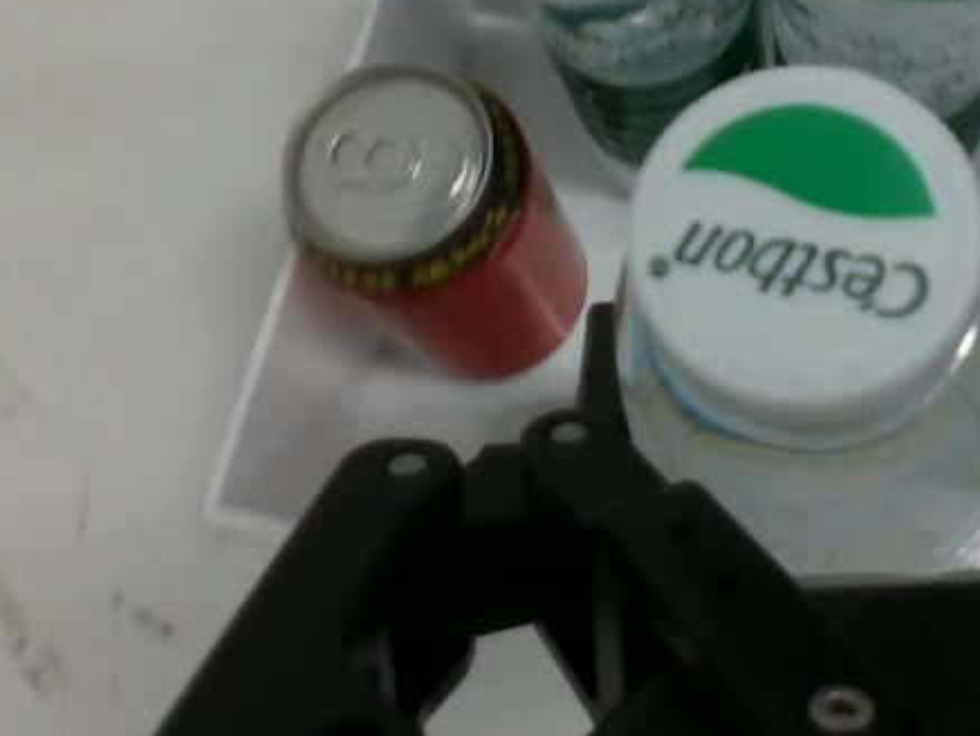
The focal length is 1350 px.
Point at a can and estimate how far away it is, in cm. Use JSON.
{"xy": [420, 205], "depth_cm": 33.0}
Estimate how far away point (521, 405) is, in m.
0.421
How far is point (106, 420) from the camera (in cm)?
44.8
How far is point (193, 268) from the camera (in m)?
0.463
